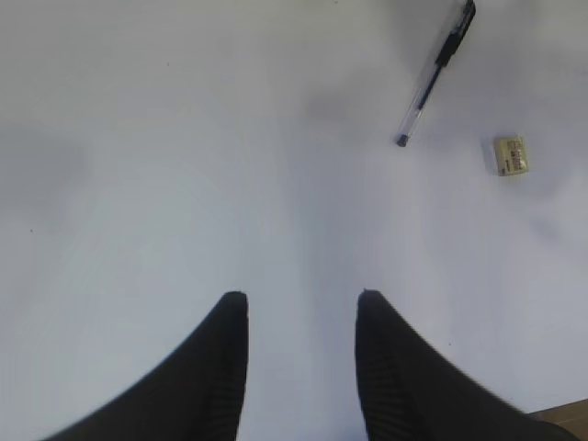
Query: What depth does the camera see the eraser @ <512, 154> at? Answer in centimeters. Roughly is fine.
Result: Maybe 40 cm.
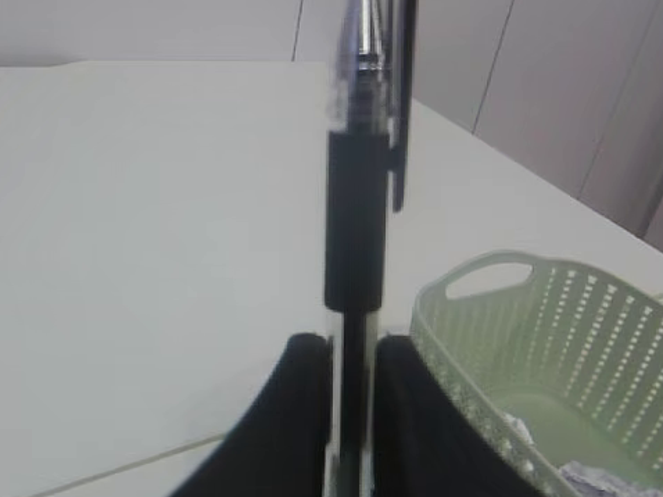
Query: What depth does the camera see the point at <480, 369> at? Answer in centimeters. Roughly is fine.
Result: Maybe 42 cm.
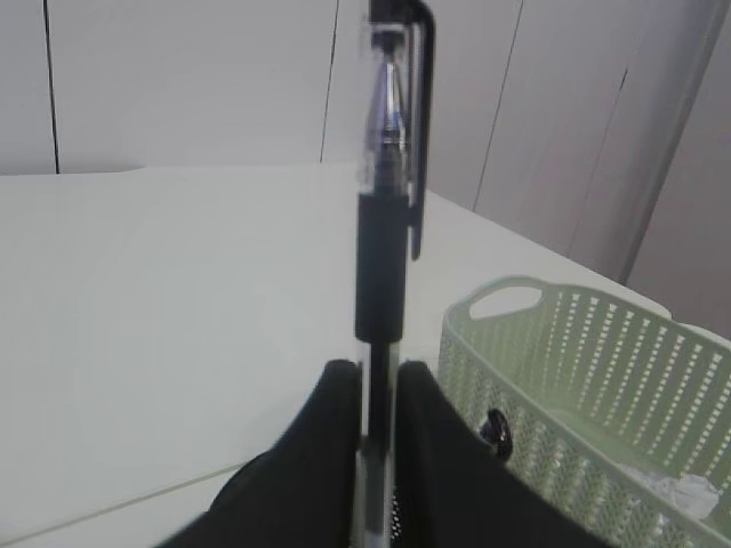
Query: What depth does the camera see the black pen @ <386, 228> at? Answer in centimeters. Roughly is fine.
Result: Maybe 11 cm.
